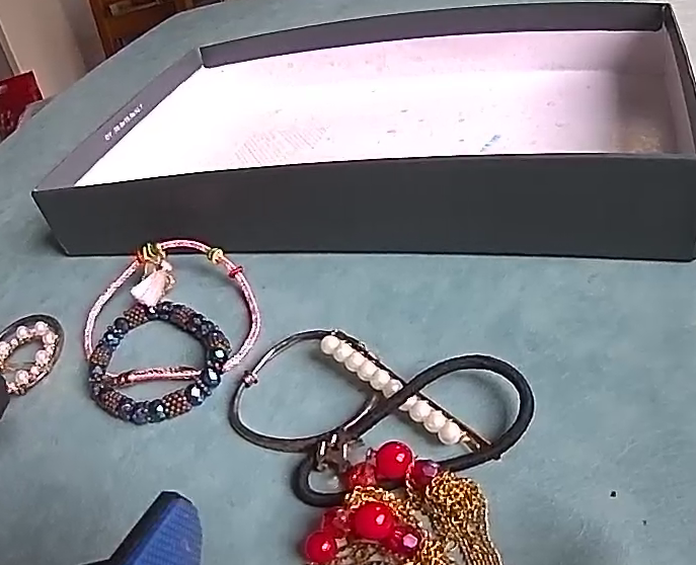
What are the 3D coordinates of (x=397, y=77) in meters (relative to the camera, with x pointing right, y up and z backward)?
(0.027, 0.122, -0.357)

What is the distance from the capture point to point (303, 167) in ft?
0.707

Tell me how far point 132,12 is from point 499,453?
1.867 m

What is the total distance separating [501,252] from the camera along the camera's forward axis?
21.4 cm

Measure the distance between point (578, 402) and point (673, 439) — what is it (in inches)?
1.13

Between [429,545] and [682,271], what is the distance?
12.4cm

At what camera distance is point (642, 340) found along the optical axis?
17.0 cm

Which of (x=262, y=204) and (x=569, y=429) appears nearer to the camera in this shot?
(x=569, y=429)

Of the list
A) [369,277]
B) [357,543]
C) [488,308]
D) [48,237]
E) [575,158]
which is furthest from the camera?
[48,237]

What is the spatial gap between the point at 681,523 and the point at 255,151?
272 millimetres

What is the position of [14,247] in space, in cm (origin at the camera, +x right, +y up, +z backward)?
(-20.5, 2.4, -34.2)

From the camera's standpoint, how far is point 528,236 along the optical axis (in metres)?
0.205

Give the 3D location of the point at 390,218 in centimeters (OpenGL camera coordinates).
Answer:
(1.5, 2.3, -22.0)

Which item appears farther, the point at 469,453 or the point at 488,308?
the point at 488,308

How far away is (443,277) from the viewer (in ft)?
0.705

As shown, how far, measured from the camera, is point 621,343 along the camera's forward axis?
17.1cm

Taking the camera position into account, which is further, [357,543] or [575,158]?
[575,158]

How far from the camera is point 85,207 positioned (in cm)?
27.2

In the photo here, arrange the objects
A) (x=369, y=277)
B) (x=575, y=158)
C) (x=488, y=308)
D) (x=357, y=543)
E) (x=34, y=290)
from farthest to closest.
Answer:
(x=34, y=290)
(x=369, y=277)
(x=488, y=308)
(x=575, y=158)
(x=357, y=543)

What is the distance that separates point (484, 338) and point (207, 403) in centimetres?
9.2

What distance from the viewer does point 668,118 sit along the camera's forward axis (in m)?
0.257

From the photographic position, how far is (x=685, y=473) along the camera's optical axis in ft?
0.439

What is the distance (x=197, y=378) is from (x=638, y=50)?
10.73 inches
